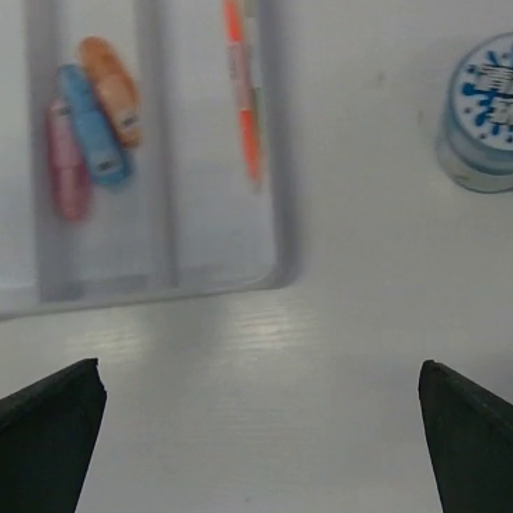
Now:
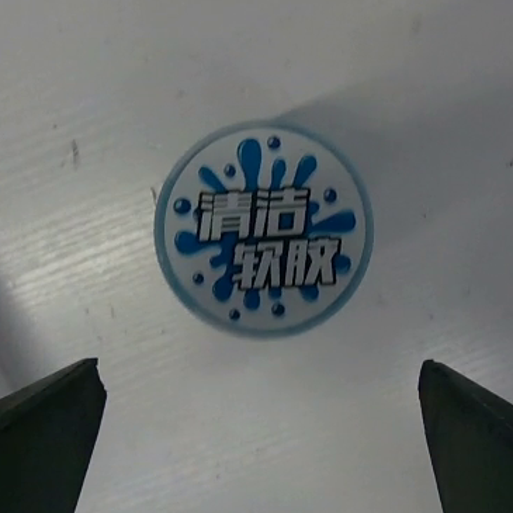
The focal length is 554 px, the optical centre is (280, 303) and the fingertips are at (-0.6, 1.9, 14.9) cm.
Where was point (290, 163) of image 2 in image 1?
out of view
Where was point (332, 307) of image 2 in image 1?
out of view
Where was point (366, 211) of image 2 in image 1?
out of view
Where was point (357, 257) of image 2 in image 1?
out of view
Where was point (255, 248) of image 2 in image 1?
[506, 100]
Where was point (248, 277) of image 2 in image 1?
[497, 116]
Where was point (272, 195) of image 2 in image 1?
out of view
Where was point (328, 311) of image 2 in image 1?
out of view
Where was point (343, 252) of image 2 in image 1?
out of view
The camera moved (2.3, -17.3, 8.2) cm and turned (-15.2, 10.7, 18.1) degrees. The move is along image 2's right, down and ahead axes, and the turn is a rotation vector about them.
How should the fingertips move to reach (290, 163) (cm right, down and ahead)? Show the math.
Same point in image 1: out of view, so can't triangulate
Depth by eye ≈ 15.4 cm
Right of the camera = (x − centre x) × depth / focal length = (290 − 280) × 15.4 / 554 = 0.3 cm
Down from the camera = (y − centre y) × depth / focal length = (163 − 303) × 15.4 / 554 = -3.9 cm
From the fingertips = (right, down, depth) − fingertips = (0.3, -3.9, 15.4) − (-0.6, 1.9, 14.9) = (0.9, -5.8, 0.5) cm
Would the fingertips close on that exact spot? no
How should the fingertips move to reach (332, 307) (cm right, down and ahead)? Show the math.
Same point in image 1: out of view, so can't triangulate
Depth by eye ≈ 16.4 cm
Right of the camera = (x − centre x) × depth / focal length = (332 − 280) × 16.4 / 554 = 1.5 cm
Down from the camera = (y − centre y) × depth / focal length = (307 − 303) × 16.4 / 554 = 0.1 cm
From the fingertips = (right, down, depth) − fingertips = (1.5, 0.1, 16.4) − (-0.6, 1.9, 14.9) = (2.1, -1.8, 1.5) cm
Would the fingertips close on that exact spot? no
